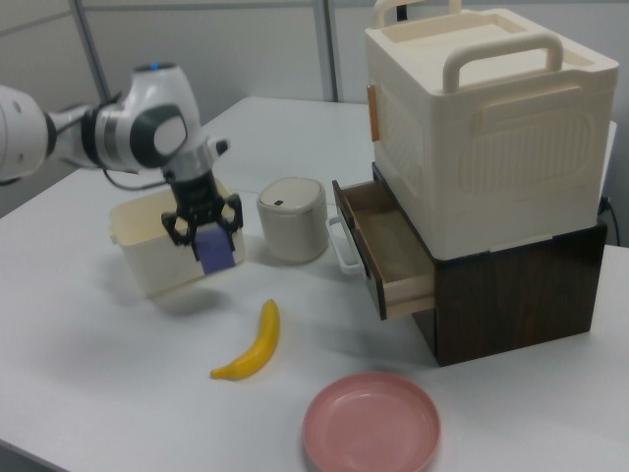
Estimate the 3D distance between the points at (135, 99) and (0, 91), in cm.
23.5
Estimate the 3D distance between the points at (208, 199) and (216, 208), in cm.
4.1
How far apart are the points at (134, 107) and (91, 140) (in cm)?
7.8
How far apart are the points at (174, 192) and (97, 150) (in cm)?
16.5
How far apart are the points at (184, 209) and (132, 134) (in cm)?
22.2
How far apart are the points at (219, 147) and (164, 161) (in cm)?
15.2
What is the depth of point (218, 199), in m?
1.03
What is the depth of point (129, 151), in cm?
83.4
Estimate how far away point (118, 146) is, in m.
0.84
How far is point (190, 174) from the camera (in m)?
0.96
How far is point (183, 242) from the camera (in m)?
1.06
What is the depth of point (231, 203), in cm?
104.8
